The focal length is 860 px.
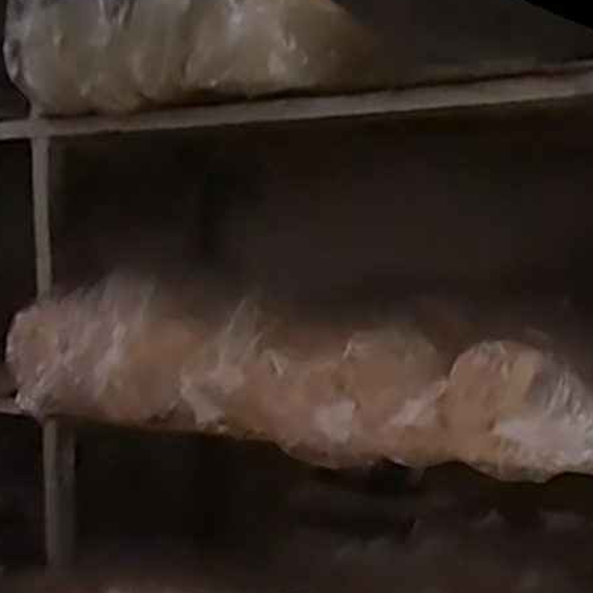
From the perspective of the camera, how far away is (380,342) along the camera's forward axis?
866 mm

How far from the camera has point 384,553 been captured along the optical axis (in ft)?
4.12

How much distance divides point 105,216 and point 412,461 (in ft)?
2.38

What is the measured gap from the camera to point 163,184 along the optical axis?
138.0cm

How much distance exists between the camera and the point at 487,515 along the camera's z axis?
49.83 inches

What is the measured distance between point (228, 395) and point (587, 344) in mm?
455

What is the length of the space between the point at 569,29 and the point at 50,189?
0.76 m

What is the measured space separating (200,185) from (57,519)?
0.57 metres

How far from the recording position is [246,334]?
94.7 centimetres

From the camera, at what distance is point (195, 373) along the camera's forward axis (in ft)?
3.09

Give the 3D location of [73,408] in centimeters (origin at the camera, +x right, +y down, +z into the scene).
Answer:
(-26.6, 13.3, 102.4)

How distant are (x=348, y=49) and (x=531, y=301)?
417mm

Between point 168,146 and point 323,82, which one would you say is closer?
point 323,82

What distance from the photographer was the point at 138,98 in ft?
3.44

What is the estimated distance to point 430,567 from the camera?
48.06 inches

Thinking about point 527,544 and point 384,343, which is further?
point 527,544

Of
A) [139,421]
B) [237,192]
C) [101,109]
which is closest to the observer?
[139,421]

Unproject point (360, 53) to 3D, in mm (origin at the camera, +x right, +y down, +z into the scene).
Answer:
(75, -283, 1011)

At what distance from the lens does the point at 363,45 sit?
1.02 metres

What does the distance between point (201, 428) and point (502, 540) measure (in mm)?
539

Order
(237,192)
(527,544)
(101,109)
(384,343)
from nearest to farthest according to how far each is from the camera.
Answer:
(384,343), (101,109), (527,544), (237,192)

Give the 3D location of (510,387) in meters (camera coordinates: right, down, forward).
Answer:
(0.209, 0.089, 0.832)
